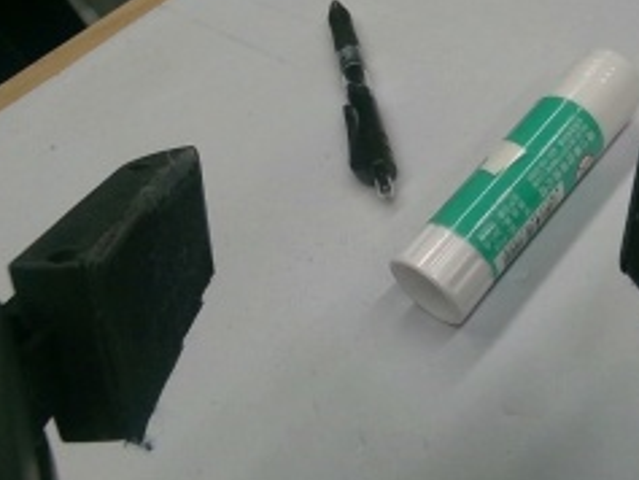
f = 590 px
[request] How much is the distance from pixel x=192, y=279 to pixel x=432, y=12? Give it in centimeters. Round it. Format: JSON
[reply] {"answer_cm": 22}
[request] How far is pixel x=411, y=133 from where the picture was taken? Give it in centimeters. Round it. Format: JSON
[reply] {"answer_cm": 22}
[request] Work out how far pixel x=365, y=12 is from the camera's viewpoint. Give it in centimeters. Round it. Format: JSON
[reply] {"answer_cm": 29}
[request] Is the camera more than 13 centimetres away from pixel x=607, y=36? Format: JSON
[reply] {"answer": true}
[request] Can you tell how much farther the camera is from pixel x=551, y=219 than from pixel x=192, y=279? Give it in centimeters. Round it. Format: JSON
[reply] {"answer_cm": 7}
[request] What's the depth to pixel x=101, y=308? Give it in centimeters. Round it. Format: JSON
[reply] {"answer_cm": 8}
